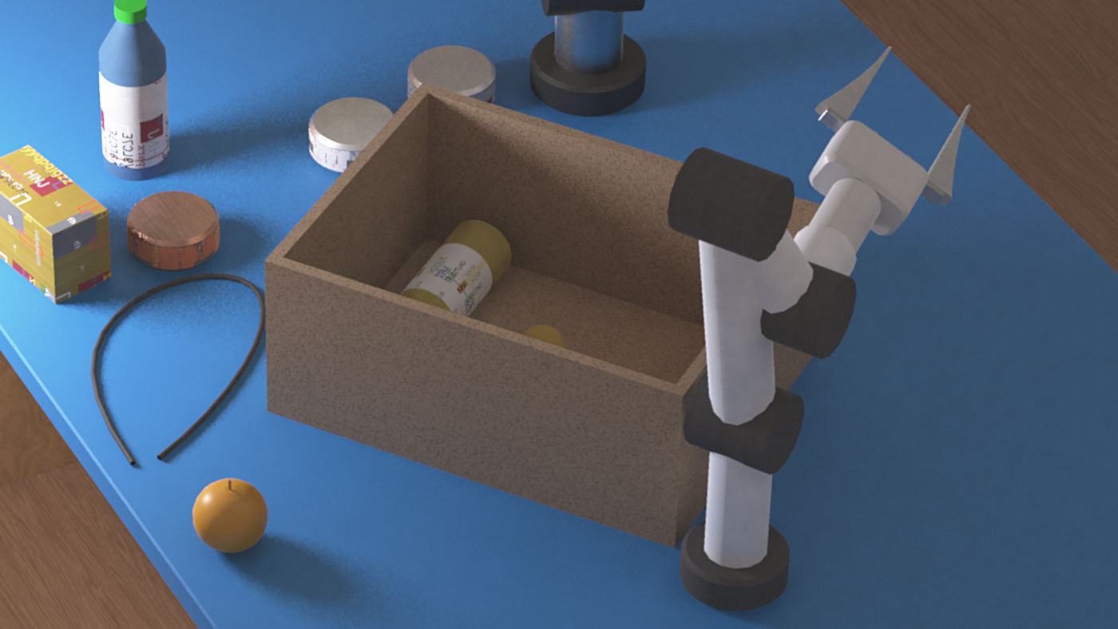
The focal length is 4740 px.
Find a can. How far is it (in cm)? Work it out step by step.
Pixel: (454, 72)
Edge pixels: (408, 70), (495, 76)
Size in the image = sqrt((495 - 408)^2 + (76 - 70)^2) = 87 px
Actual size ≈ 8.4 cm
Depth = focal length * actual size / size in the image = 4740 * 8.4 / 87 = 457.7 cm
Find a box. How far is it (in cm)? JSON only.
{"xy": [51, 227], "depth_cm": 428.9}
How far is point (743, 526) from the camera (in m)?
3.987
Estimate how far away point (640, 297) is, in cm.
433.9
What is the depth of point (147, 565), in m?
5.133
